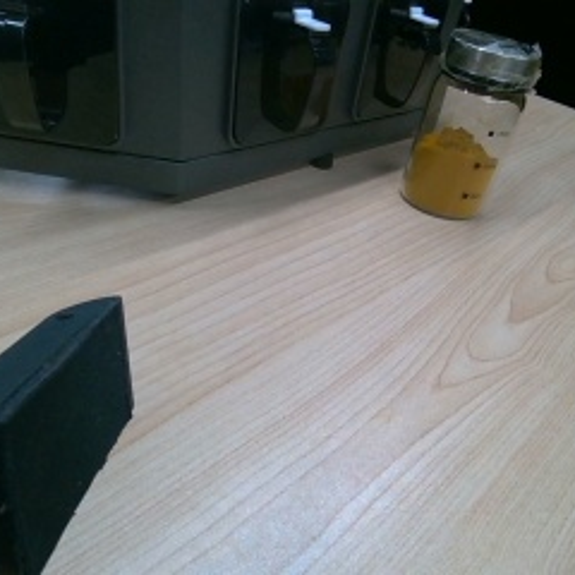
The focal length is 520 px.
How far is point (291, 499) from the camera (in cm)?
15.0
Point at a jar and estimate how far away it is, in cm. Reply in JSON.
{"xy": [487, 77], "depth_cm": 25.8}
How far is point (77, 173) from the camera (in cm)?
25.6
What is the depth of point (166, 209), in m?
0.27
